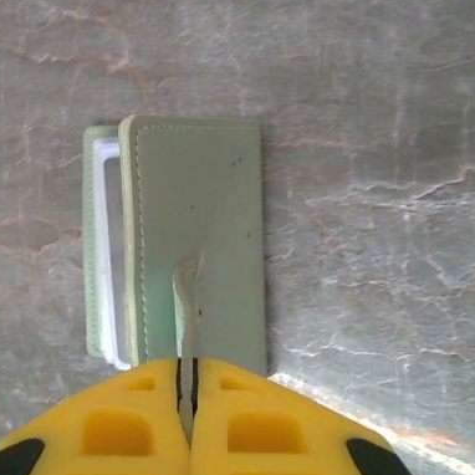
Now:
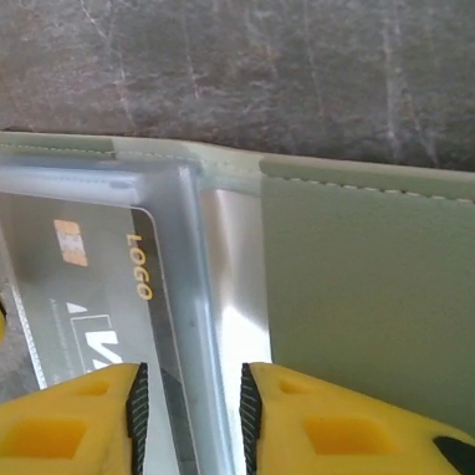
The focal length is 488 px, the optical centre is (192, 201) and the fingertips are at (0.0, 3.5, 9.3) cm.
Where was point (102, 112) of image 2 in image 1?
[221, 110]
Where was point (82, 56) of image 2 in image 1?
[217, 77]
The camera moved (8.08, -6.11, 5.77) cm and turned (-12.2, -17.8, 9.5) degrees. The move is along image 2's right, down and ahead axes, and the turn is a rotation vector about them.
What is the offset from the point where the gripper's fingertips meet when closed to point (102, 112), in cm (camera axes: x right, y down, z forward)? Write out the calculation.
Match in image 1: (221, 110)
Lens distortion: small
With the camera's turn undone = (221, 110) rotated by (12.2, 17.8, -9.5) degrees = (361, -33)
Parallax in x = 361 − 102 = 259 px
Pixels from centre = 361 − 192 = 169 px
Depth = (focal length × move right − pixels from centre × move ahead) / parallax = (488 × 8.08 − 169 × 5.77) / 259 = (3943.04 − 975.13) / 259 = 2967.91 / 259 = 11.5 cm
Right of the camera = (x − centre x) × depth / focal length = (102 − 192) × 11.5 / 488 = -2.1 cm
Down from the camera = (y − centre y) × depth / focal length = (112 − 201) × 11.5 / 488 = -2.1 cm
Offset = (right, down, depth) − fingertips = (-2.1, -2.1, 11.5) − (0.0, 3.5, 9.3) = (-2.1, -5.6, 2.2) cm
If I closed now, would that point be between the fingertips? no
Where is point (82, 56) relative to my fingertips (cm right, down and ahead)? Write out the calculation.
Match in image 1: (217, 77)
Lens distortion: small
With the camera's turn undone = (217, 77) rotated by (12.2, 17.8, -9.5) degrees = (351, -71)
Parallax in x = 351 − 82 = 269 px
Pixels from centre = 351 − 192 = 159 px
Depth = (focal length × move right − pixels from centre × move ahead) / parallax = (488 × 8.08 − 159 × 5.77) / 269 = (3943.04 − 917.43) / 269 = 3025.61 / 269 = 11.2 cm
Right of the camera = (x − centre x) × depth / focal length = (82 − 192) × 11.2 / 488 = -2.5 cm
Down from the camera = (y − centre y) × depth / focal length = (56 − 201) × 11.2 / 488 = -3.3 cm
Offset = (right, down, depth) − fingertips = (-2.5, -3.3, 11.2) − (0.0, 3.5, 9.3) = (-2.5, -6.8, 1.9) cm
If I closed now, would that point be between the fingertips? no
